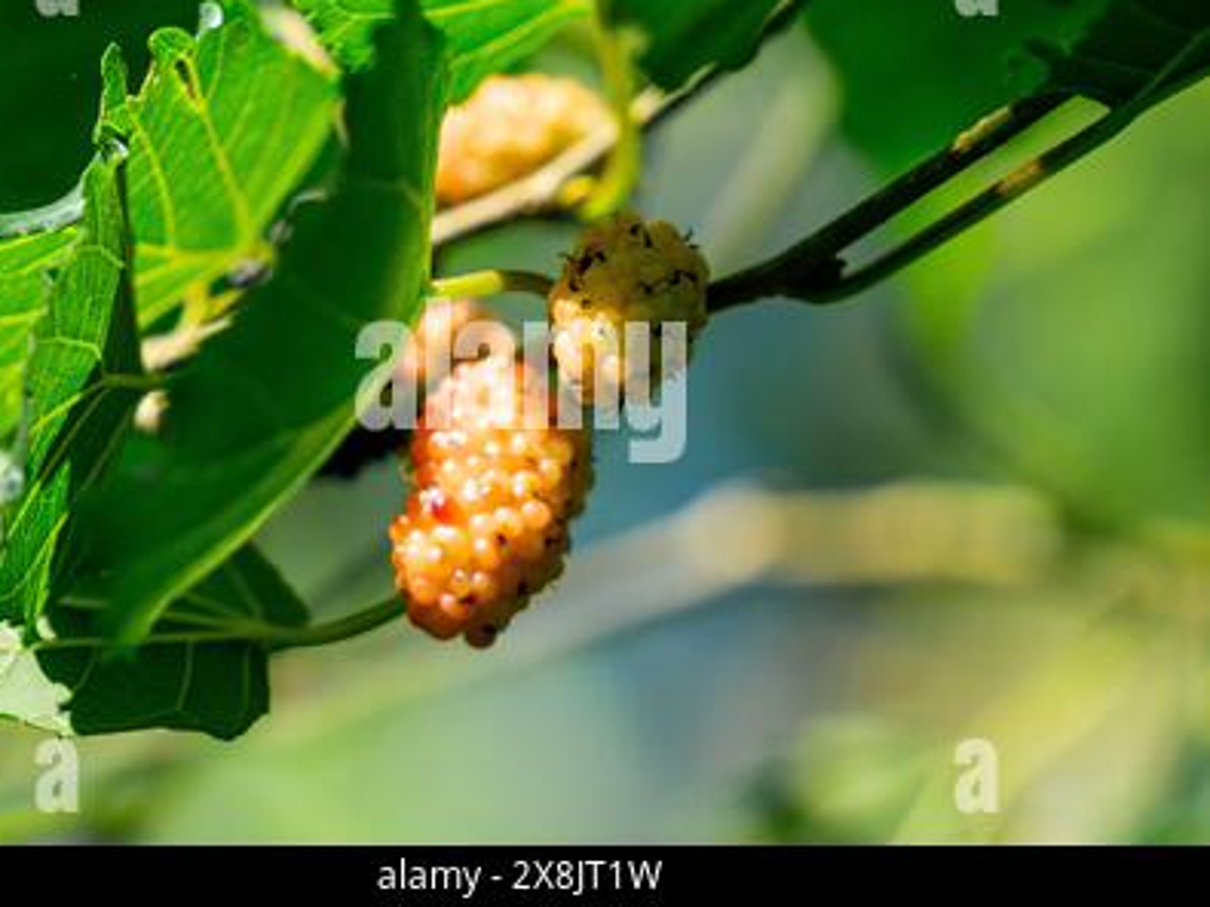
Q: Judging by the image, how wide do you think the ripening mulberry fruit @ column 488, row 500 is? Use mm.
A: 12mm
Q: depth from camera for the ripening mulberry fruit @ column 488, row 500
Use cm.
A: 23.5cm
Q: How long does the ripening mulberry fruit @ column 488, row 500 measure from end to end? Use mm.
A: 21mm
